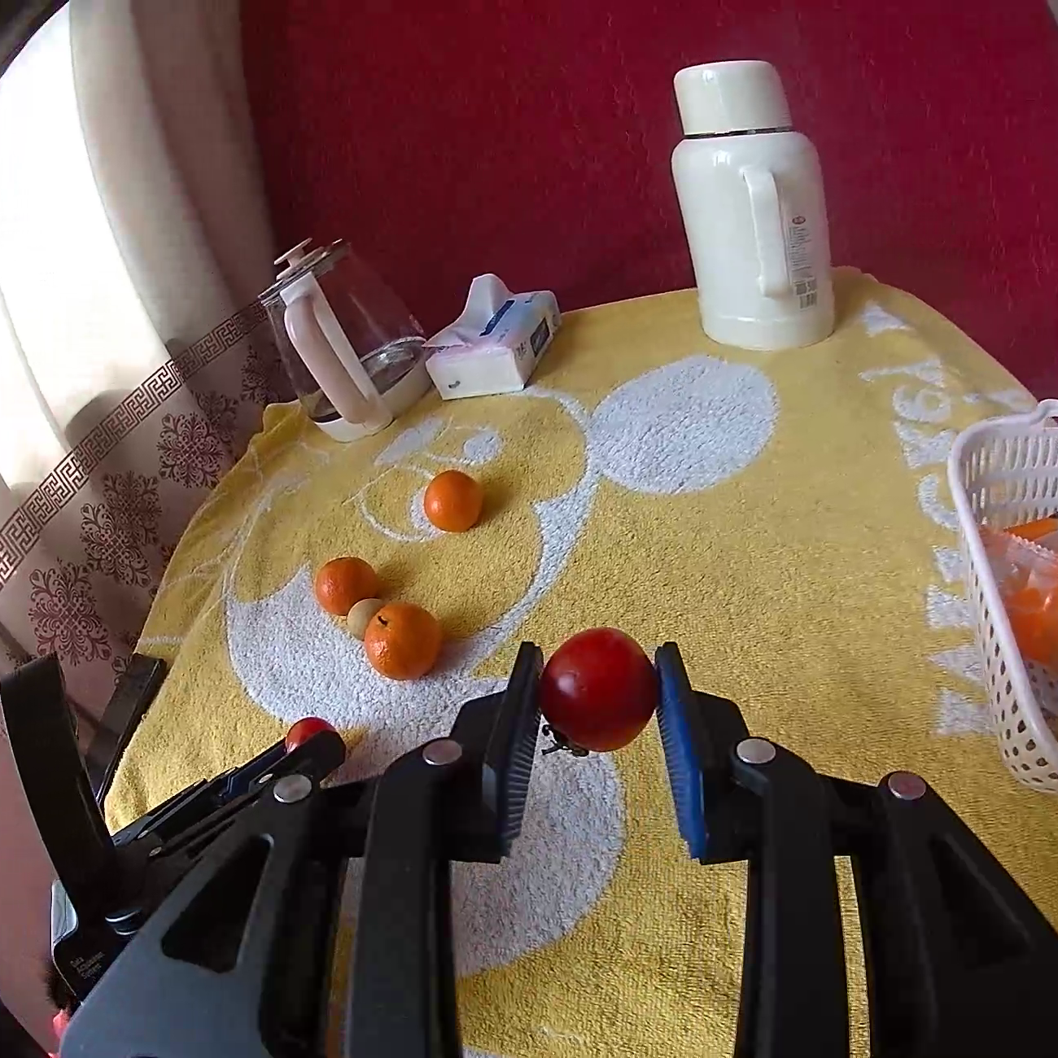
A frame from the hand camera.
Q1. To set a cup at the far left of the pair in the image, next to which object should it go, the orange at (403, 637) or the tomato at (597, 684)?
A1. the orange

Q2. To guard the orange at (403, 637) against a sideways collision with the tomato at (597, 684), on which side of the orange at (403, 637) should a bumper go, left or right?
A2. right

